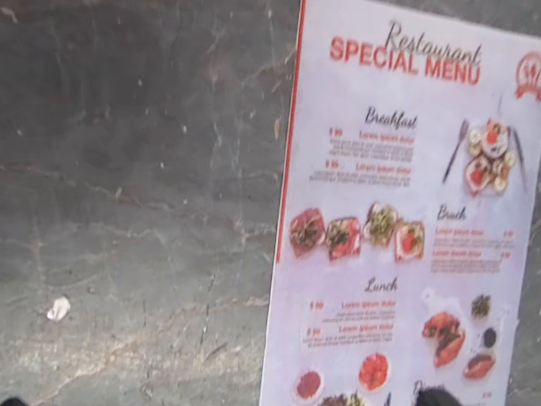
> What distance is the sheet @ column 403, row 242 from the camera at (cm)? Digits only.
23.0
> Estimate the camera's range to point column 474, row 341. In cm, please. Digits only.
25.9
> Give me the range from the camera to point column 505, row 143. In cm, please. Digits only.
24.7
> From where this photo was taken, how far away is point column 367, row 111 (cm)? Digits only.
20.9
